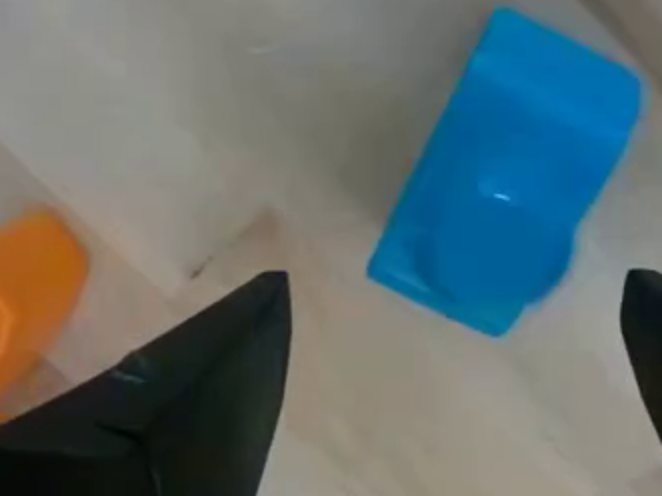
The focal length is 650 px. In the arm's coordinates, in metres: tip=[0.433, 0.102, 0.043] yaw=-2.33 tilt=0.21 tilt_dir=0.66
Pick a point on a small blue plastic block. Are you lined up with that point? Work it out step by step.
Small blue plastic block: pixel (499, 169)
Where the gripper would land: (483, 267)
Gap right in the image ≈ 0.003 m
Gap up in the image ≈ 0.019 m
Image right, in the arm's axes = (cos(yaw), sin(yaw)) = (cos(-2.33), sin(-2.33)) = (-0.688, -0.725)
Image up, in the arm's axes = (-sin(yaw), cos(yaw)) = (0.725, -0.688)
Move = gap right × image right + gap up × image up = 0.003 × (-0.688, -0.725) + 0.019 × (0.725, -0.688) = (0.012, -0.015) m
New position = tip + move = (0.433, 0.102) + (0.012, -0.015) = (0.445, 0.087) m
Length of the move = √(0.012² + (-0.015)²) = 0.019 m
Lined up (within 0.02 m)? 0.019 < 0.02, so yes
